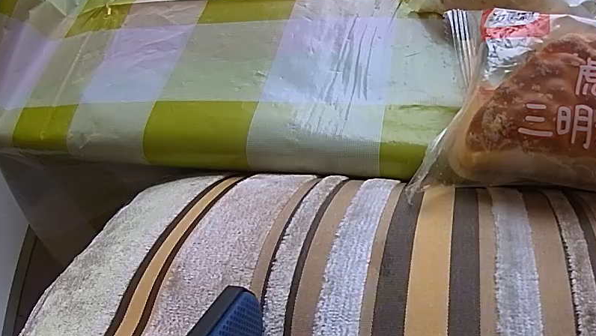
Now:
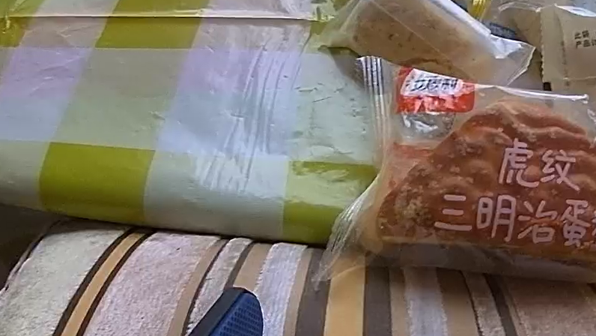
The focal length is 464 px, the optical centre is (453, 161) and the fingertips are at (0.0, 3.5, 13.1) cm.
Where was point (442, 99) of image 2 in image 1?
[521, 26]
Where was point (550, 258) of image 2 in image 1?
out of view
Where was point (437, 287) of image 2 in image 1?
[522, 204]
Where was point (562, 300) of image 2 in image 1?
out of view
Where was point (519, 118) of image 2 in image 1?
[592, 45]
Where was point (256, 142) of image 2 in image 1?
[353, 91]
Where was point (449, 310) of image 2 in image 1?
[534, 223]
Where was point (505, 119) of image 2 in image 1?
[580, 45]
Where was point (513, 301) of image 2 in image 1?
[595, 218]
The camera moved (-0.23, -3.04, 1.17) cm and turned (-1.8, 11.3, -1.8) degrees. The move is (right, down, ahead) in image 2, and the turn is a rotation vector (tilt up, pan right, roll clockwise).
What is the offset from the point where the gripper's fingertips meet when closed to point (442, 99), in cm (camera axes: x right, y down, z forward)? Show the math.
Same point in image 1: (521, 26)
Lens distortion: small
Corrected for the turn = (521, 26) rotated by (1.8, -11.3, 1.8) degrees = (434, 12)
Parallax in y = 12 - 99 = -87 px
Pixels from centre = 12 - 161 = -149 px
Depth = (focal length * move down - pixels from centre * move ahead) / parallax = (464 * (-3.04) - (-149) * 1.17) / (-87) = (-1410.56 - (-174.33)) / (-87) = -1236.23 / (-87) = 14.2 cm
Right of the camera = (x - centre x) * depth / focal length = (442 - 453) * 14.2 / 464 = -0.3 cm
Down from the camera = (y - centre y) * depth / focal length = (99 - 161) * 14.2 / 464 = -1.9 cm
Offset = (right, down, depth) - fingertips = (-0.3, -1.9, 14.2) - (0.0, 3.5, 13.1) = (-0.3, -5.4, 1.1) cm
If I closed now, would that point be between the fingertips? no
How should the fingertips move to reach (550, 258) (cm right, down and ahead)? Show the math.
Same point in image 1: out of view, so can't triangulate
Depth ~ 13.7 cm
Right of the camera = (x - centre x) * depth / focal length = (550 - 453) * 13.7 / 464 = 2.9 cm
Down from the camera = (y - centre y) * depth / focal length = (258 - 161) * 13.7 / 464 = 2.9 cm
Offset = (right, down, depth) - fingertips = (2.9, 2.9, 13.7) - (0.0, 3.5, 13.1) = (2.9, -0.6, 0.6) cm
If I closed now, would that point be between the fingertips? maybe
